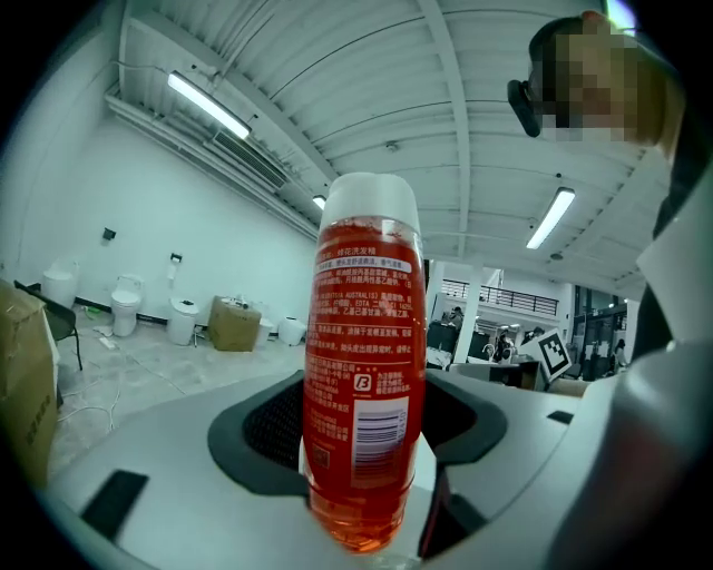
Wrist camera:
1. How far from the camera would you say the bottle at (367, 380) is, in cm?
6.4
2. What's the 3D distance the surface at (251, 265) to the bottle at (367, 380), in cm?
356.5
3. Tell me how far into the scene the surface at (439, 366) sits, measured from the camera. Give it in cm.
242.8
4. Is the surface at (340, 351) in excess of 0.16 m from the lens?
no
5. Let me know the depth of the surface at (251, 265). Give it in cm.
292.5
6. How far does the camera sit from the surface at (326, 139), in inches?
63.9
